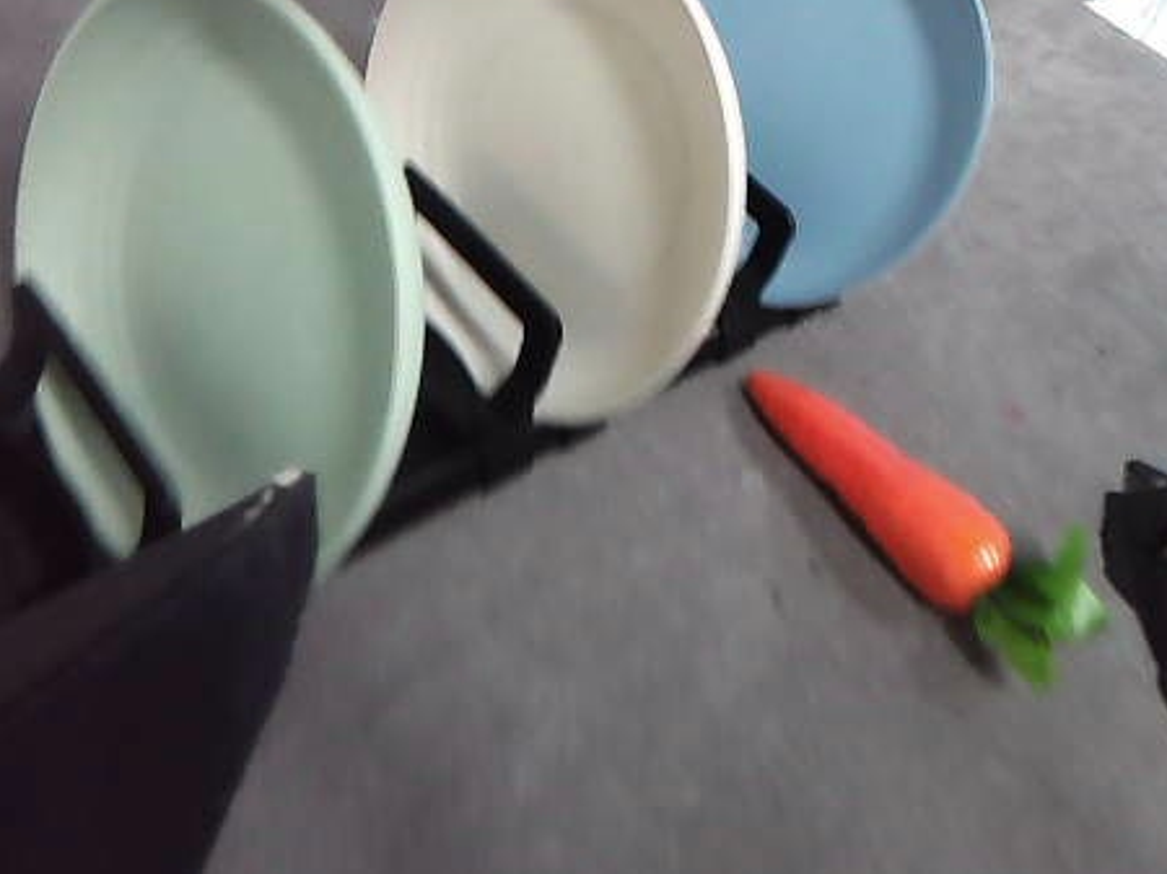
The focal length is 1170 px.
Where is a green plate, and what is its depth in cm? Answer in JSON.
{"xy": [213, 221], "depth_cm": 40.8}
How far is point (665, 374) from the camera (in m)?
0.433
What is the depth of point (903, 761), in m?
0.444
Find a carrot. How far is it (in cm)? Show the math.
Pixel: (1025, 605)
Opposite edges: (754, 373), (1091, 632)
Span in pixels = √((1091 - 754)² + (632 - 373)²) = 425 px
Real span ≈ 18.5 cm
Distance from the camera = focal length × real span / span in pixels = 1170 × 18.5 / 425 = 50.9 cm
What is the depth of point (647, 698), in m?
0.433
